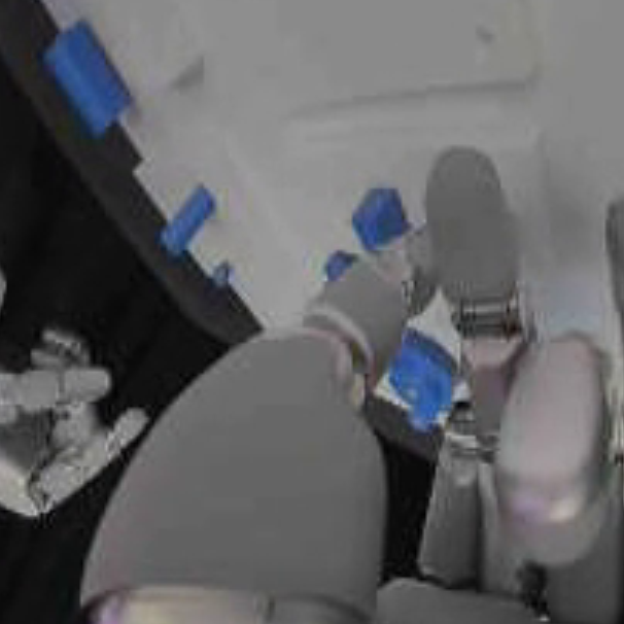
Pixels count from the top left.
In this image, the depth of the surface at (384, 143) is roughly 15.0 centimeters.
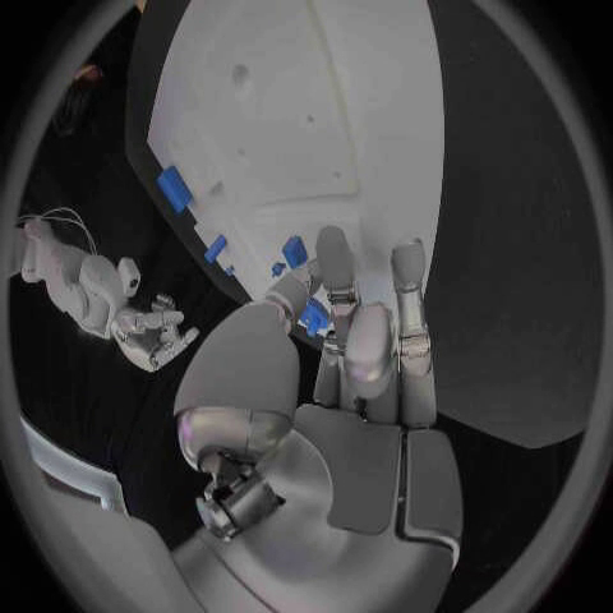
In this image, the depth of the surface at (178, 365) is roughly 110.7 centimeters.
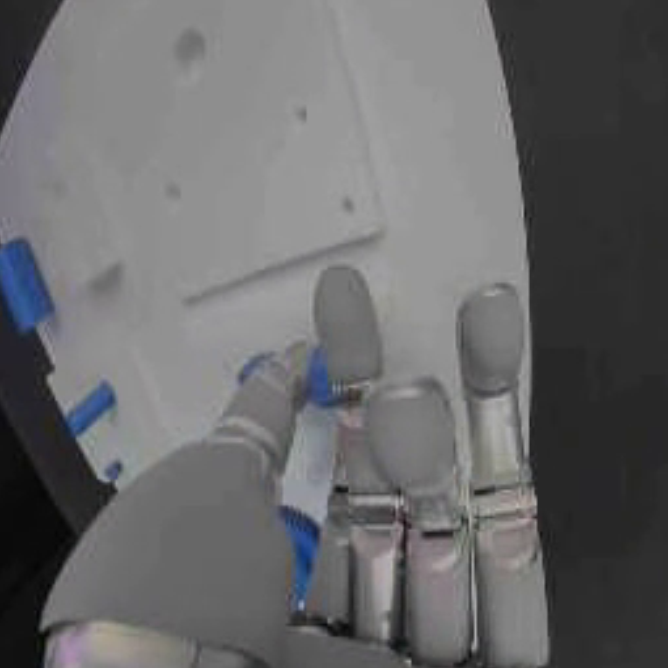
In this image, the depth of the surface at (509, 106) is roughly 10.6 centimeters.
